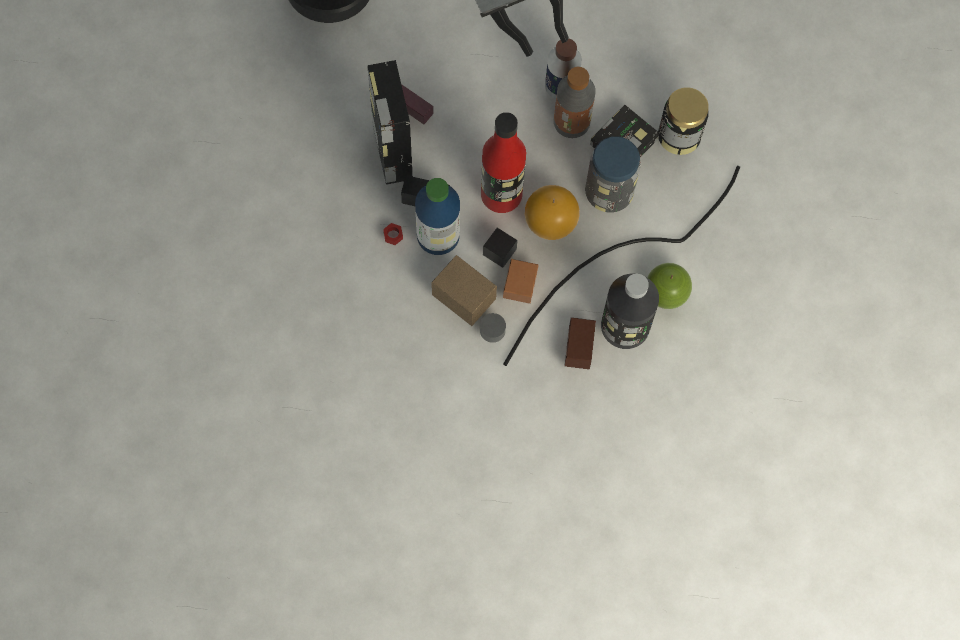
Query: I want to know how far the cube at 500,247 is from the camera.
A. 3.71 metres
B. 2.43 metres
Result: B
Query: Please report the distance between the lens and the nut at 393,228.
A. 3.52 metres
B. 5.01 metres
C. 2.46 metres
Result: C
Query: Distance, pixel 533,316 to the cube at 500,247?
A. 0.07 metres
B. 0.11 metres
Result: B
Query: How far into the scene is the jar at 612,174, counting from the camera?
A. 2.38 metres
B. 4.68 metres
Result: A
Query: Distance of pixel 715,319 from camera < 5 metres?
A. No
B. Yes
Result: B
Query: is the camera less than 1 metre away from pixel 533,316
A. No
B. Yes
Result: A
